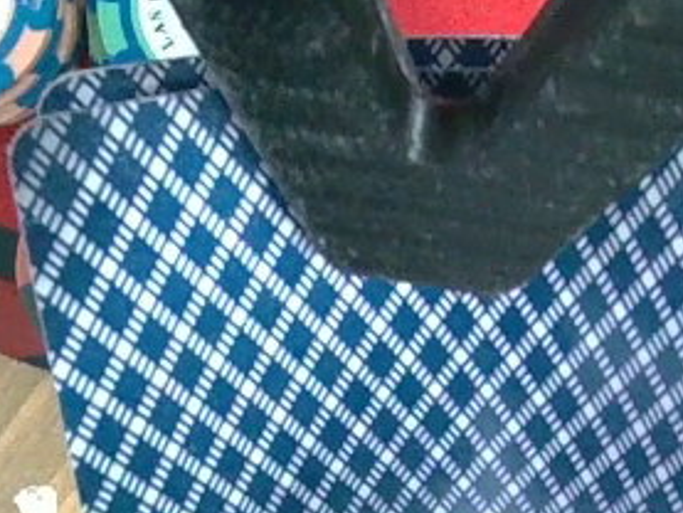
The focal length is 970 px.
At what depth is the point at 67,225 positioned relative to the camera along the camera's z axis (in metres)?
0.063

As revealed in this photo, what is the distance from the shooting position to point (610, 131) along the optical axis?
5.3 cm

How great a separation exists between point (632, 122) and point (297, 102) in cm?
1.9

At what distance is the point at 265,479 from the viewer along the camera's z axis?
7.1cm

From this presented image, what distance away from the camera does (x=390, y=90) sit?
55mm

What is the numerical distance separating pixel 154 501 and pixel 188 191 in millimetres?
23

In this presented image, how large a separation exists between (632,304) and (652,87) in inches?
0.68

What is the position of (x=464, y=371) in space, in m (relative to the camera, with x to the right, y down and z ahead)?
(0.009, 0.008, 0.067)

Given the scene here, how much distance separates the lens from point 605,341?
6.3 centimetres

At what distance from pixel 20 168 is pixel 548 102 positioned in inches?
1.28

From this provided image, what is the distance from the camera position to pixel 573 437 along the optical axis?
2.61 inches

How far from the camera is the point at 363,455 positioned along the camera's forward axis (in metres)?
0.070

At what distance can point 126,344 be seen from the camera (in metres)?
0.067

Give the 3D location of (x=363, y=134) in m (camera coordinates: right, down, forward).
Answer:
(0.001, -0.007, 0.056)

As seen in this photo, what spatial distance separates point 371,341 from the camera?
68 millimetres

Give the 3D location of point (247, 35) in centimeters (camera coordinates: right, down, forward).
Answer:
(-0.5, -1.2, 5.2)
